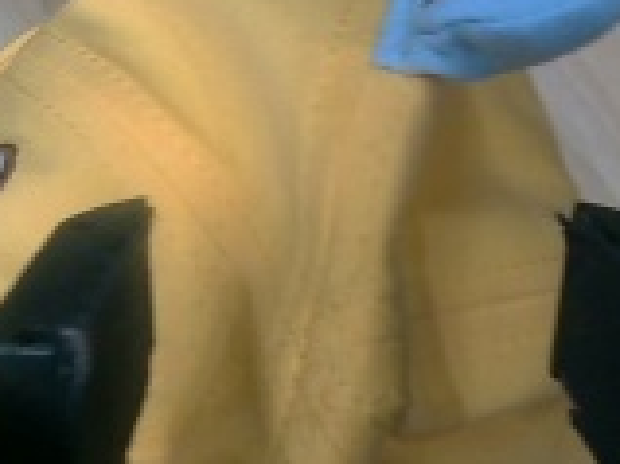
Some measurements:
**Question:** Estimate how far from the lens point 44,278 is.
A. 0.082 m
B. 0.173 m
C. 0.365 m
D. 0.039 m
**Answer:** A. 0.082 m

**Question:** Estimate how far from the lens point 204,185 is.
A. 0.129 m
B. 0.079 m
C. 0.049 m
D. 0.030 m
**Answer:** A. 0.129 m

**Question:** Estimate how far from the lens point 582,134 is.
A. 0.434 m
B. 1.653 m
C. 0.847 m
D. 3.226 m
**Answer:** A. 0.434 m

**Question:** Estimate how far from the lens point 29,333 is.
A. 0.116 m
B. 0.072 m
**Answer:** B. 0.072 m

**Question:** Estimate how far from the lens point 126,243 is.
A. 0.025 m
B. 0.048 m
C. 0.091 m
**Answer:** C. 0.091 m

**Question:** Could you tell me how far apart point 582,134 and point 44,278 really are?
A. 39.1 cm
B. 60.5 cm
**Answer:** A. 39.1 cm

